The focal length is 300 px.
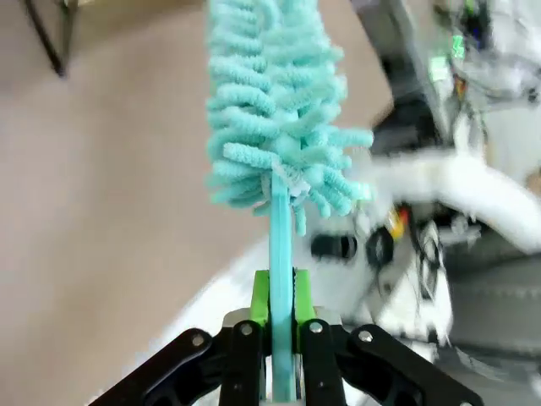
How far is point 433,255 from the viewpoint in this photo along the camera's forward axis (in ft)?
3.706

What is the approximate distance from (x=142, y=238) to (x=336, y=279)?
0.612 meters

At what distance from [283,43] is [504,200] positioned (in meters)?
0.726

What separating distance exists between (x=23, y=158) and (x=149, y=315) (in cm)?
28.4

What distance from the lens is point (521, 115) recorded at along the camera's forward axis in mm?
2315

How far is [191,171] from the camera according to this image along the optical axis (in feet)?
1.515

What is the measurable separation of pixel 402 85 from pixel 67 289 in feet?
7.722

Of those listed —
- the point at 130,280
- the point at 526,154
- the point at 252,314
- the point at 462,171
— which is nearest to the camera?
the point at 252,314

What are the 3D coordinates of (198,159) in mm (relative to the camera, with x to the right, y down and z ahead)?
(-125, -91, 469)

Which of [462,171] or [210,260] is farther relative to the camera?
[462,171]

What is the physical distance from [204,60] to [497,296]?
3315 millimetres

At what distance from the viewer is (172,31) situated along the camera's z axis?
0.429m

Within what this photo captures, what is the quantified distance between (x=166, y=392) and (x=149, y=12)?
537 millimetres

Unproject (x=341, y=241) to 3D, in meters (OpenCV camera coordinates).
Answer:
(0.172, 0.065, 0.796)

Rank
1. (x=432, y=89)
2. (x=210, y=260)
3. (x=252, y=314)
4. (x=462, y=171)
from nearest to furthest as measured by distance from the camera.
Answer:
(x=252, y=314) → (x=210, y=260) → (x=462, y=171) → (x=432, y=89)

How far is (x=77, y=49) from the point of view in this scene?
0.328 metres

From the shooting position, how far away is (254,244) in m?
0.540

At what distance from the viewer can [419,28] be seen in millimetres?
1665

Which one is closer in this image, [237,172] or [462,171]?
[237,172]

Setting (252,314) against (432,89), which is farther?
(432,89)

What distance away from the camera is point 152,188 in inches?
16.47

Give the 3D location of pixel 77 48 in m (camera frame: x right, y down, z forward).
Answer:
(-0.289, -0.244, 0.327)

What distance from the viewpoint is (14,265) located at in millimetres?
282
